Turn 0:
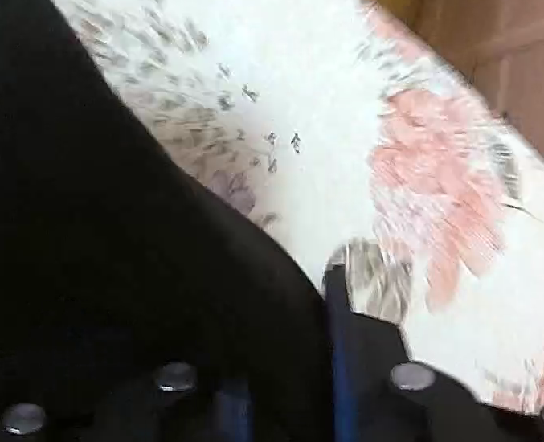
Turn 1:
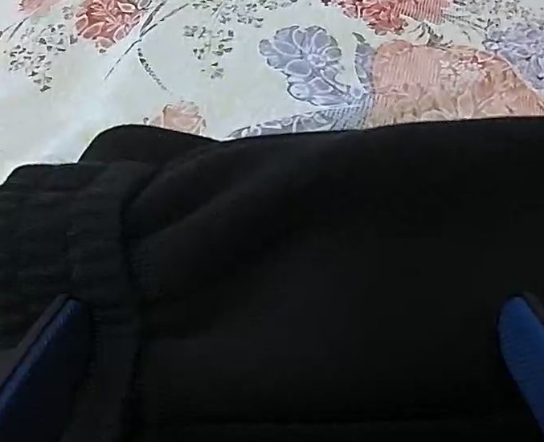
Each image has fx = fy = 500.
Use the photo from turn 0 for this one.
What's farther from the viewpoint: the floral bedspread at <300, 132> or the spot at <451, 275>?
The spot at <451, 275>.
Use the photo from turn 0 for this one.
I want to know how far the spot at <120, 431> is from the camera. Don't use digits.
Three inches.
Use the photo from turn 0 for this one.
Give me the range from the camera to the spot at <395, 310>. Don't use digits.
Nine inches.
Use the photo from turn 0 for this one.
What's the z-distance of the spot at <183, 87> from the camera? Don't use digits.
Seven inches.
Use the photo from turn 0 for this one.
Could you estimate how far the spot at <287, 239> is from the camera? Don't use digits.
Eight inches.
